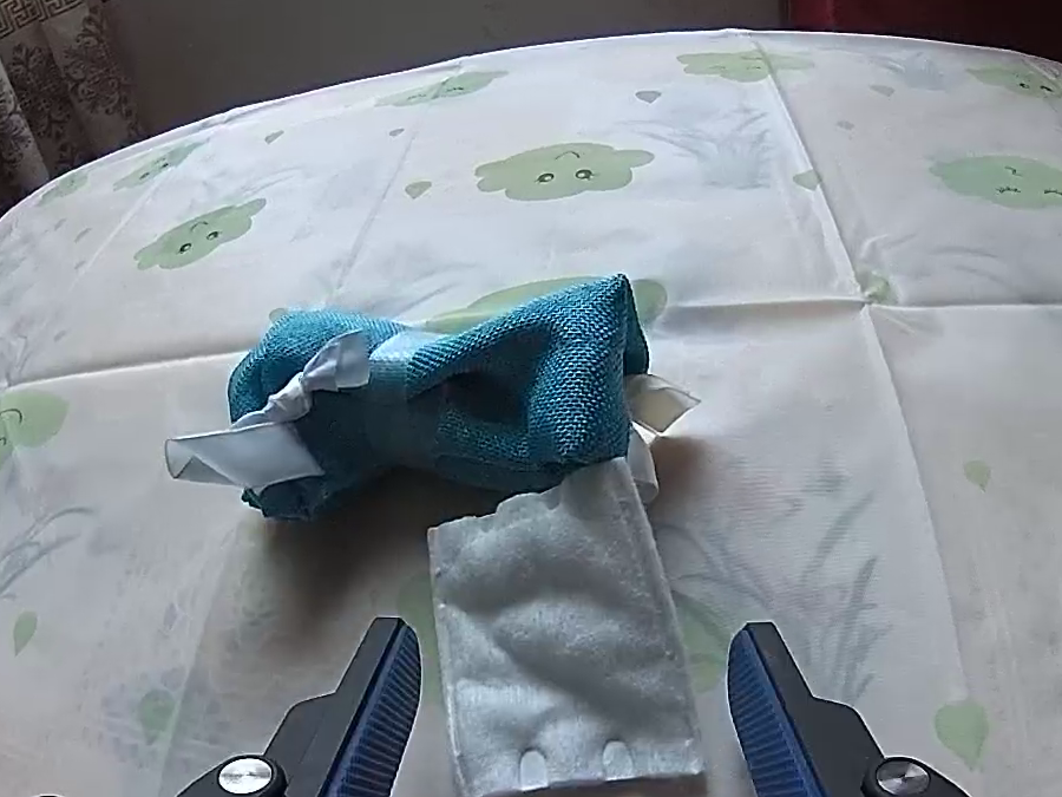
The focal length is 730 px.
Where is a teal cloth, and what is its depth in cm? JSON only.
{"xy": [518, 399], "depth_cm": 14.4}
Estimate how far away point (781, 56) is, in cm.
32.2
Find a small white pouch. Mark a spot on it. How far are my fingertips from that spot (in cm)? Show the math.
Where the fingertips would meet: at (576, 648), depth ≈ 12.9 cm
Small white pouch: at (557, 628), depth ≈ 12.9 cm
Forward = object depth - fingertip depth = 12.9 - 12.9 = 0.0 cm
Right of the fingertips ≈ -0.3 cm
Down from the fingertips ≈ -0.4 cm
Straight-line distance = sqrt(forward^2 + right^2 + down^2) = sqrt(0.0^2 + (-0.3)^2 + (-0.4)^2) = 0.5 cm
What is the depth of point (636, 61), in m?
0.333
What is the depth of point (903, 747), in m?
0.117
